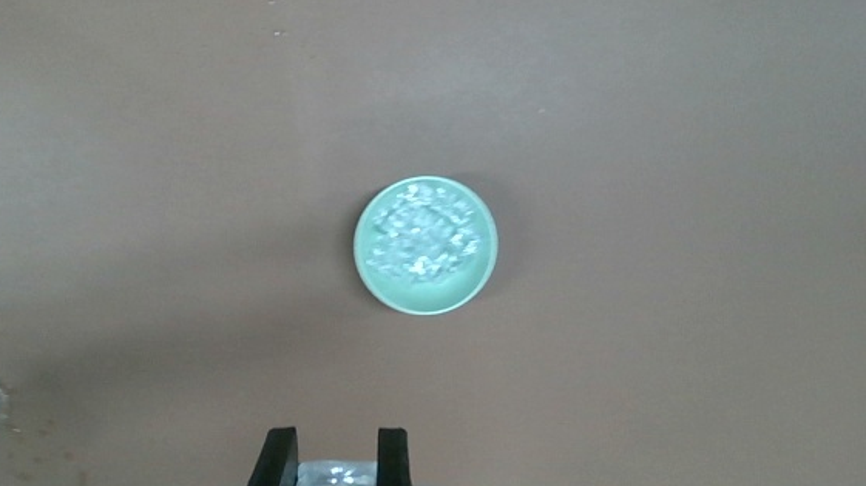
Where along the depth axis is the pale green bowl seen at x=419, y=298, counting from the camera?

59.5 cm

Could a parallel gripper set to 6.5 cm close around the pale green bowl seen at x=419, y=298? (yes/no)

no

